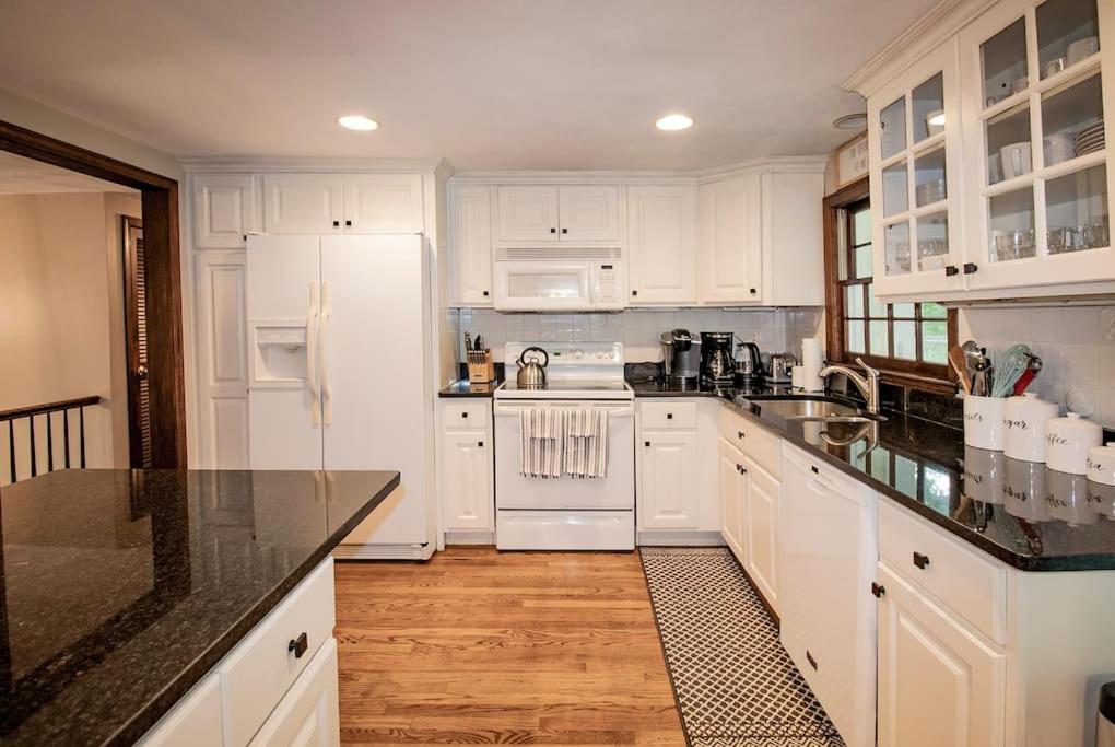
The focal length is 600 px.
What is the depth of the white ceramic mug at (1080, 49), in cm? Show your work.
Endpoints: (1065, 56), (1098, 41)
True size ≈ 8.0 cm
Size in the image = √((1098 - 1065)² + (56 - 41)²) = 36 px
Depth = focal length × true size / size in the image = 600 × 8.0 / 36 = 133.3 cm
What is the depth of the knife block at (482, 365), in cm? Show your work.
Endpoints: (480, 350), (480, 384)
True size ≈ 20.6 cm
Size in the image = 384 - 350 = 34 px
Depth = focal length × true size / size in the image = 600 × 20.6 / 34 = 363.5 cm
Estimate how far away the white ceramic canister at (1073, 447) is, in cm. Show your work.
Endpoints: (1073, 412), (1073, 474)
True size ≈ 15.2 cm
Size in the image = 474 - 412 = 62 px
Depth = focal length × true size / size in the image = 600 × 15.2 / 62 = 147.1 cm
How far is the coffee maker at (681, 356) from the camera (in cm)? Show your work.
Endpoints: (681, 328), (681, 383)
True size ≈ 34.1 cm
Size in the image = 383 - 328 = 55 px
Depth = focal length × true size / size in the image = 600 × 34.1 / 55 = 372.0 cm
